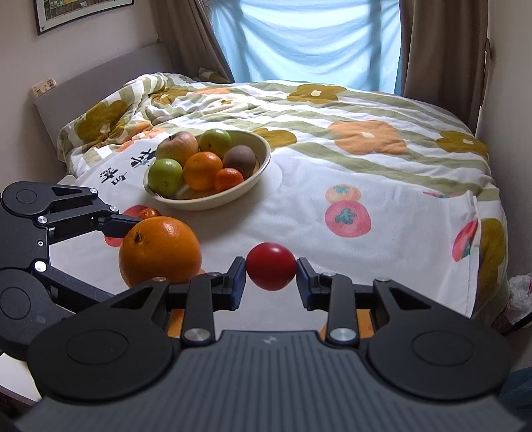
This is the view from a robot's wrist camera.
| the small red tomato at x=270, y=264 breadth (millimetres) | 30 |
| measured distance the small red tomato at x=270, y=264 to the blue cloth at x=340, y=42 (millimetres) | 1595 |
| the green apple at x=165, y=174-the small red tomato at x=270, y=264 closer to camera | small red tomato |
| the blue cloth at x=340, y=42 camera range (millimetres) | 1257 |
